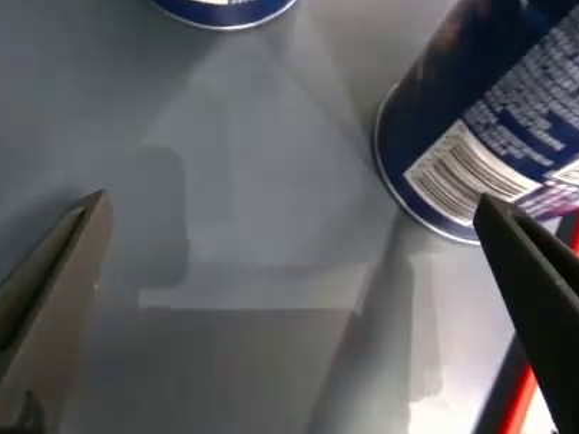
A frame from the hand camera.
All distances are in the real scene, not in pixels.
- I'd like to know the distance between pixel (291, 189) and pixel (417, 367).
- About 67 mm.
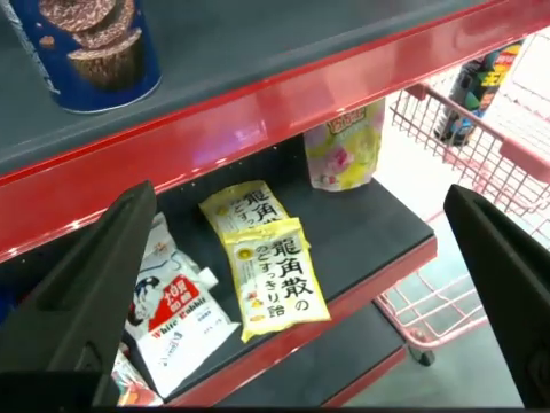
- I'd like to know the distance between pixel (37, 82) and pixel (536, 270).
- About 285 mm.
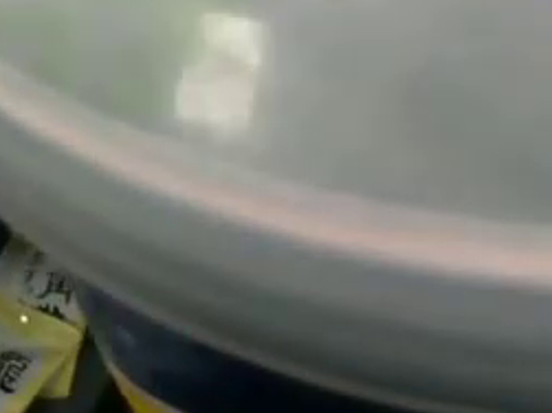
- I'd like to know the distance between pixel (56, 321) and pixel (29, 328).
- About 24 mm.
